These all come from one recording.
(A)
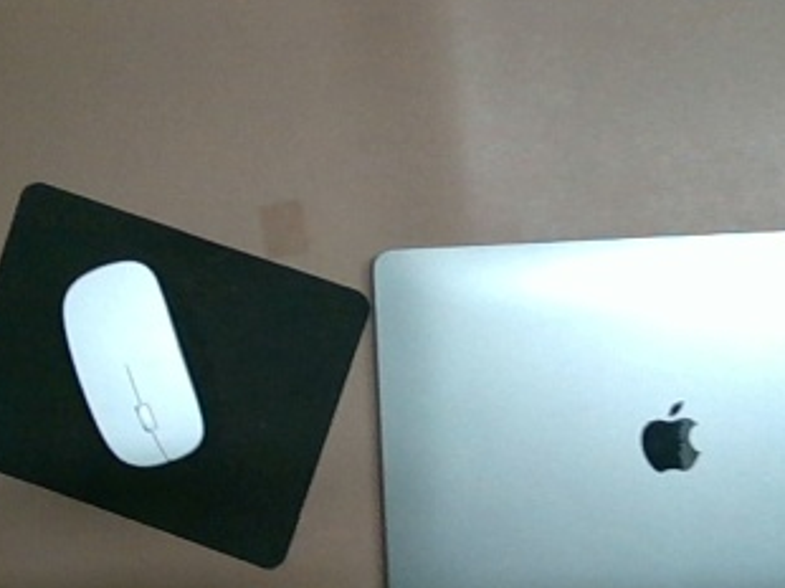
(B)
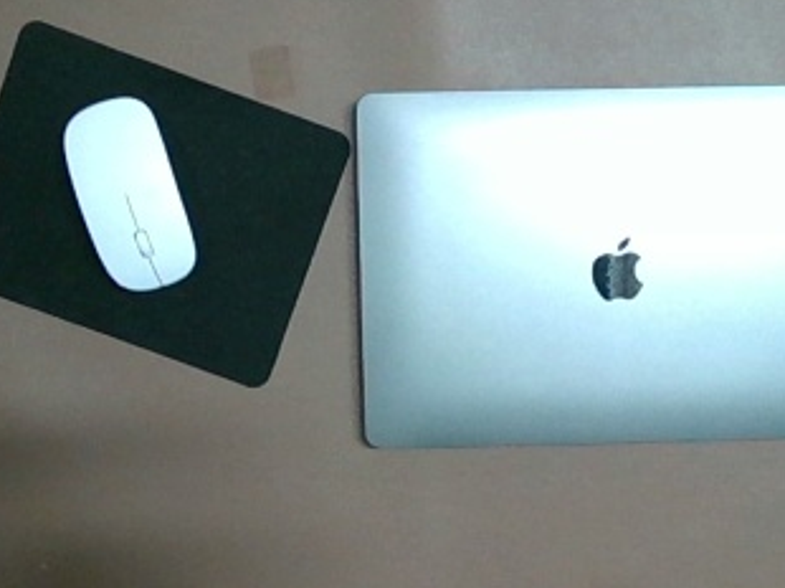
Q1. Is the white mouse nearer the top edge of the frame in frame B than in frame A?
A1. yes

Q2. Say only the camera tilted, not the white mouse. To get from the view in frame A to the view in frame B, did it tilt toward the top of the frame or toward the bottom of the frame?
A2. toward the bottom of the frame

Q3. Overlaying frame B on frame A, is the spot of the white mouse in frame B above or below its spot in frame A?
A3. above

